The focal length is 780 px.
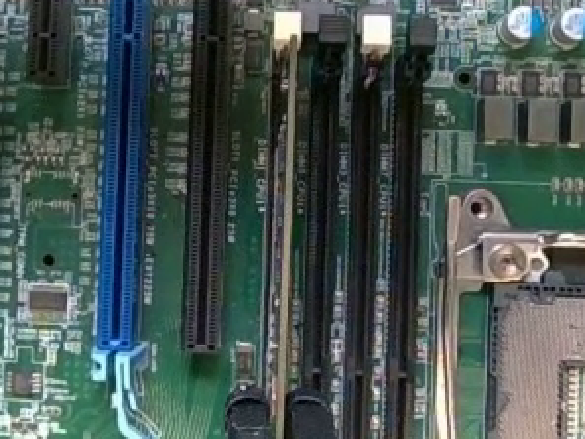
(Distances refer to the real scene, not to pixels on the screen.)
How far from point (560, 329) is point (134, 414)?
4.20 inches

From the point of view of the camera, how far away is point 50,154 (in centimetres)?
19.2

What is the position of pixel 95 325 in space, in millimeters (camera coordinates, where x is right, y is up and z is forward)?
(-50, -27, 193)

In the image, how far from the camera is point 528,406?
0.197 m

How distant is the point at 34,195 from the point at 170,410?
0.064m

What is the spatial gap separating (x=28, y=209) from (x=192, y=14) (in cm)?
6.4

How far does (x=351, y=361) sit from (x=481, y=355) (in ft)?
0.105

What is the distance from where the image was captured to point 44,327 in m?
0.192

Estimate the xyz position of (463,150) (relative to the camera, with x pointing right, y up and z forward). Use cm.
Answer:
(4.2, 1.7, 19.7)

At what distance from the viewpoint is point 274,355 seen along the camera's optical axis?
19.3cm

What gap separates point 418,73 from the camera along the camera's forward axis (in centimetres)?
18.6

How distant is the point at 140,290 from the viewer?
19.3cm

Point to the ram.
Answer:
(284, 219)

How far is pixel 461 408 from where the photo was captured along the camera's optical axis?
19.6 cm

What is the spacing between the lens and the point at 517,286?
196 mm
